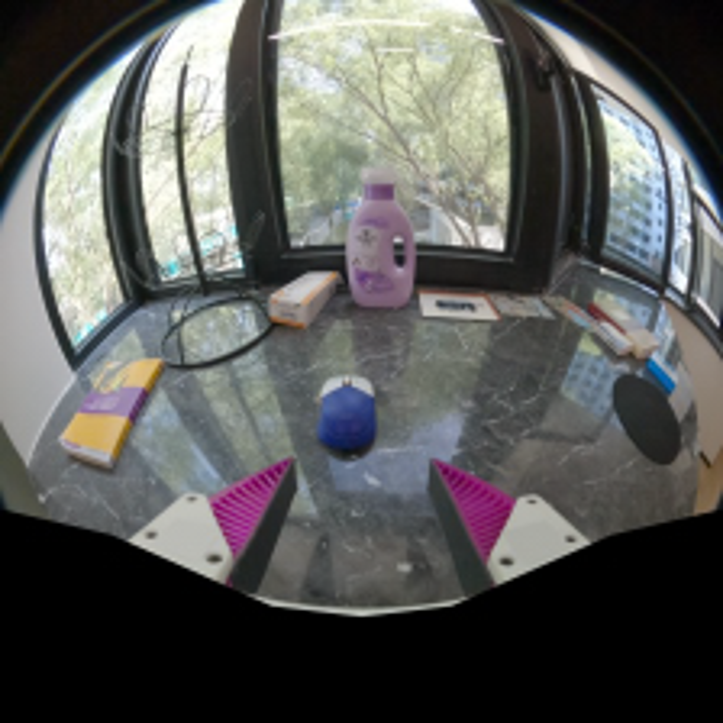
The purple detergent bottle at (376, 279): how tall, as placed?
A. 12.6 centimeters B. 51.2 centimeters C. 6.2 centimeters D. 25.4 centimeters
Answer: D. 25.4 centimeters
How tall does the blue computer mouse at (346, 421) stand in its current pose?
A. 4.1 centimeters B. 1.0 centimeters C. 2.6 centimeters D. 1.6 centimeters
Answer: A. 4.1 centimeters
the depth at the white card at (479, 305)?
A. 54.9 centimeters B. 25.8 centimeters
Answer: A. 54.9 centimeters
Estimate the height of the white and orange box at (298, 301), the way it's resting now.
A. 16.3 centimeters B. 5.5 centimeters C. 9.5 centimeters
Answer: B. 5.5 centimeters
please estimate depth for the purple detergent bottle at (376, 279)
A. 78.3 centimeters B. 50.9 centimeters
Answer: B. 50.9 centimeters
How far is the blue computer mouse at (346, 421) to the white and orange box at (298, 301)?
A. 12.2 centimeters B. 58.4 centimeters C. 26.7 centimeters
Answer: C. 26.7 centimeters
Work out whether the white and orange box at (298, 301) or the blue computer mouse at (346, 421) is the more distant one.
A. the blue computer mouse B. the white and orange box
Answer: B. the white and orange box
